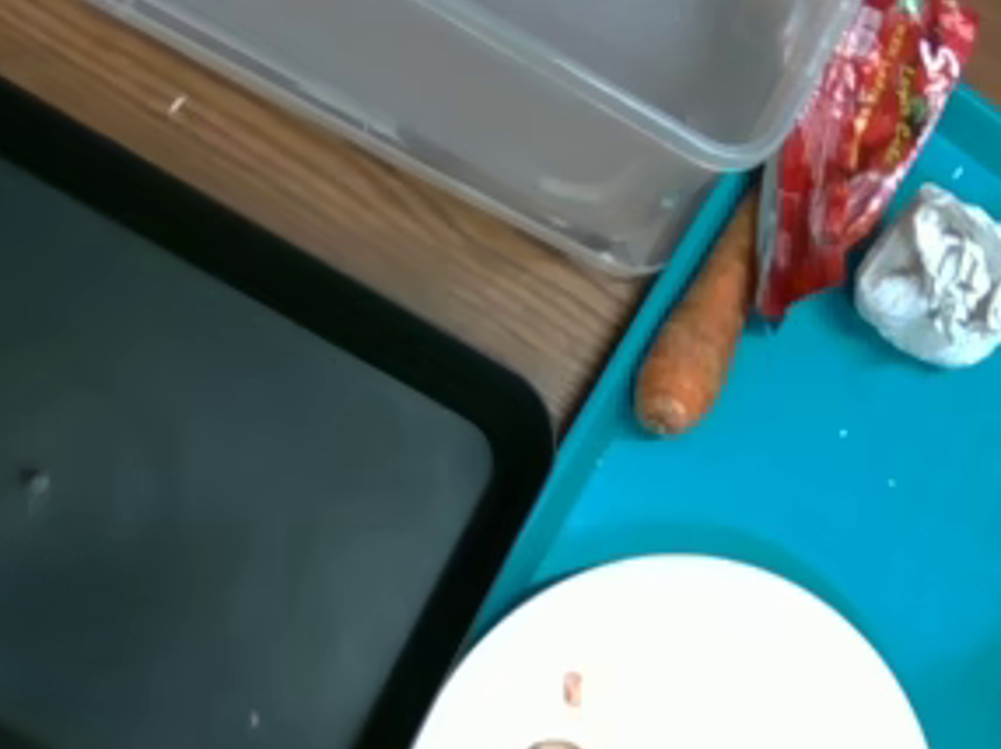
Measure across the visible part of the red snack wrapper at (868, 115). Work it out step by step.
Physical size: about 13.0 cm
Edges: (758, 310), (934, 0)
Size in the image = sqrt((934 - 758)^2 + (310 - 0)^2) = 356 px
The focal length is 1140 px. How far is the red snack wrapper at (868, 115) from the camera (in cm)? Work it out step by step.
Distance from the camera = focal length * physical size / size in the image = 1140 * 13.0 / 356 = 41.6 cm
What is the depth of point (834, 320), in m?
0.423
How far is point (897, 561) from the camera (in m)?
0.417
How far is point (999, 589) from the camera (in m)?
0.428
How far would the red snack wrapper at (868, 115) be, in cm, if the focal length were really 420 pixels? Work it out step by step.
Distance from the camera = focal length * physical size / size in the image = 420 * 13.0 / 356 = 15.3 cm
